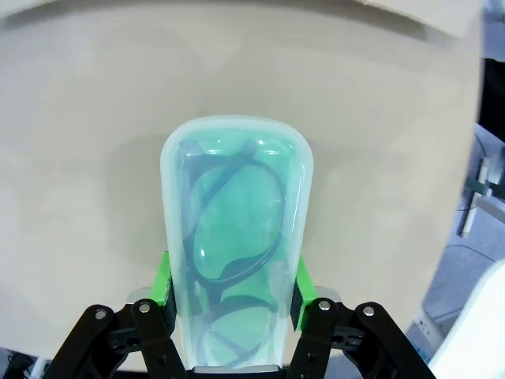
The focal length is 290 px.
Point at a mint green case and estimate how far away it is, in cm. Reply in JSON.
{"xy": [237, 171], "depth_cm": 10.7}
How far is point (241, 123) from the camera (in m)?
0.104
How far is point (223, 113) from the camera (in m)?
0.173
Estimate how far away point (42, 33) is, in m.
0.130
